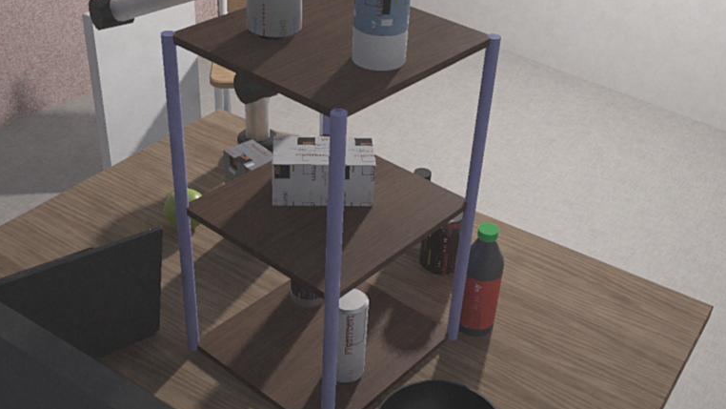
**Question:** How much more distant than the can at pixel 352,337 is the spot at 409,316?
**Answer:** The gap is 0.17 meters.

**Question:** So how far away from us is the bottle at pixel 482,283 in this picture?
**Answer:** The depth is 1.25 meters.

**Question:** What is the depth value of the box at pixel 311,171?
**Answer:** I'd say 1.11 meters.

